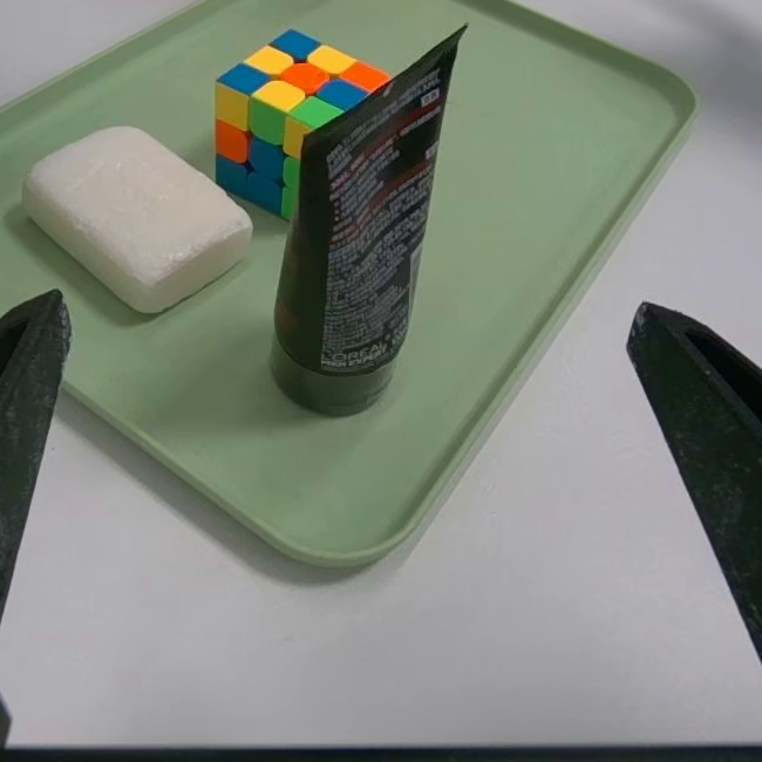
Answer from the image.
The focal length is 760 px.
Query: With x set to the soap bar's center column, would img[:, :x] contain the puzzle cube located at (x=286, y=111)'s center?
Result: No.
Query: If this photo were mirrored by mistake, on which side of the soap bar would the tube appear, left or right?
Result: Left.
Query: A curtain is raised over the photo from its bottom edge. Which of the tube or the puzzle cube located at (x=286, y=111) gets covered first?
Result: The tube.
